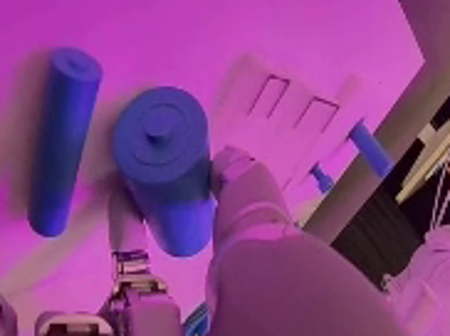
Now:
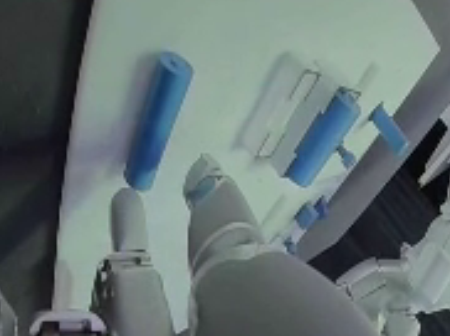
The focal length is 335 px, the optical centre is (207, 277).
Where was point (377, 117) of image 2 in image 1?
[356, 134]
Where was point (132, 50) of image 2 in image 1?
[16, 52]
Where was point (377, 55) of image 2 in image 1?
[357, 63]
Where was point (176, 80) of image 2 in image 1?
[78, 87]
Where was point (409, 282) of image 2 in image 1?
[390, 316]
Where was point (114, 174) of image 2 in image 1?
[16, 210]
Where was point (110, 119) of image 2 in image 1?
out of view
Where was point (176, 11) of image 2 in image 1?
out of view
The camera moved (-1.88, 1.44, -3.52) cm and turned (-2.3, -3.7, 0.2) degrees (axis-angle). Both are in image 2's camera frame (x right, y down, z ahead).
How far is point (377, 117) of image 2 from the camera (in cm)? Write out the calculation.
Match in image 1: (356, 134)
Lens distortion: too large to triangulate
Depth ≈ 27.9 cm
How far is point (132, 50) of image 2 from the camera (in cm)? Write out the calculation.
Match in image 1: (16, 52)
Lens distortion: too large to triangulate
Depth ≈ 10.8 cm
